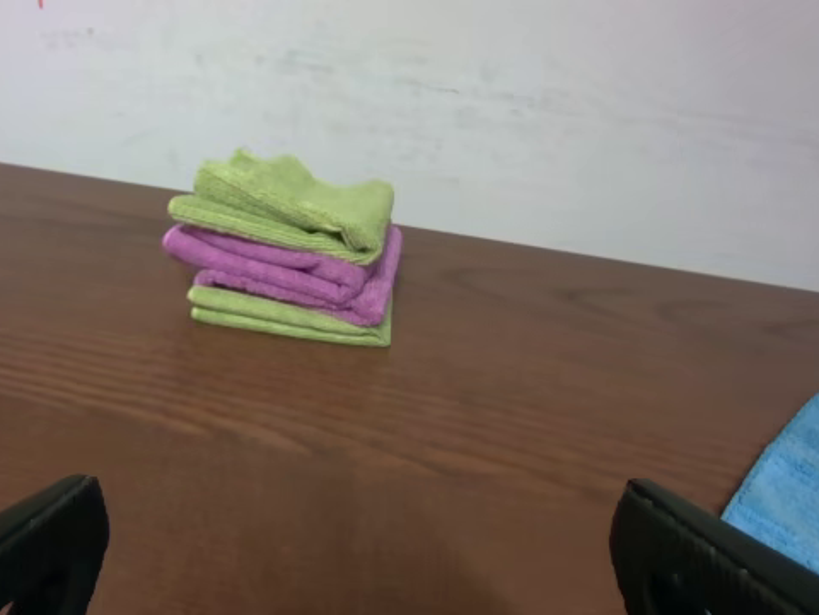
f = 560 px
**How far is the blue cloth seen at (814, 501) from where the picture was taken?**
33.8 cm

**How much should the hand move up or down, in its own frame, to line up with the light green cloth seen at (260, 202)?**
down by 3.2 cm

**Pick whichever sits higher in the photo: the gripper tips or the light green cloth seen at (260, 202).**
the light green cloth seen at (260, 202)

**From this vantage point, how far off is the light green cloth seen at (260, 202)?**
38.9 cm

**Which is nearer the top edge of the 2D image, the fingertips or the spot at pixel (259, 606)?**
the fingertips

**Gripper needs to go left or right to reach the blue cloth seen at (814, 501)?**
right

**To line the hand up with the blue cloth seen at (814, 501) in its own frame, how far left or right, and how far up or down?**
right by 28.5 cm, down by 18.4 cm

